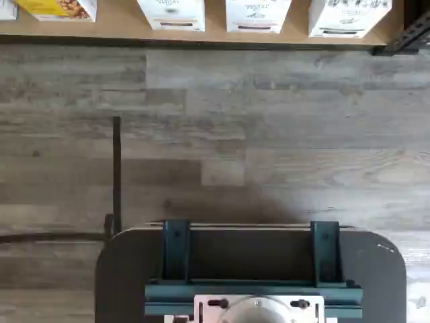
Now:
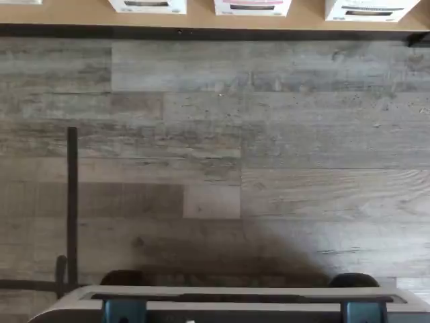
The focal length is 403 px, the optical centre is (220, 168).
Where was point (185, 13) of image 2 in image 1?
[204, 30]
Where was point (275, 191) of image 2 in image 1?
[271, 165]
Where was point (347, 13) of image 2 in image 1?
[323, 32]
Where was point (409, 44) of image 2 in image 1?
[373, 54]
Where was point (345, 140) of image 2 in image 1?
[324, 126]
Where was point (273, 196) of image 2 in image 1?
[269, 169]
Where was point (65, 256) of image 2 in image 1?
[112, 214]
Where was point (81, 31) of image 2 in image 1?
[124, 43]
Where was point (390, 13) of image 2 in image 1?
[355, 32]
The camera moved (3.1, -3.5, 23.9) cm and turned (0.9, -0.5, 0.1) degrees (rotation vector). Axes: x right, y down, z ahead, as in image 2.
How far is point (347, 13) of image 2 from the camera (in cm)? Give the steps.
Same point in image 1: (323, 32)
Lens distortion: small
With the camera's turn undone = (323, 32) rotated by (-0.9, 0.5, -0.1) degrees = (326, 39)
Shift in y = 39 - 13 = 26 px
Pixels from centre = 39 - 168 = -129 px
Depth = (focal length × move down - pixels from centre × move ahead) / shift = (403 × (-3.5) - (-129) × 23.9) / 26 = (-1410.5 - (-3083.1)) / 26 = 1672.6 / 26 = 64.3 cm
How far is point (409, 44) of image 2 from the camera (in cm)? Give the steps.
Same point in image 1: (373, 54)
Lens distortion: small
With the camera's turn undone = (373, 54) rotated by (-0.9, 0.5, -0.1) degrees = (376, 60)
Shift in x = 376 - 409 = -33 px
Pixels from centre = 376 - 220 = 156 px
Depth = (focal length × move right - pixels from centre × move ahead) / shift = (403 × 3.1 - 156 × 23.9) / (-33) = (1249.3 - 3728.4) / (-33) = -2479.1 / (-33) = 75.1 cm
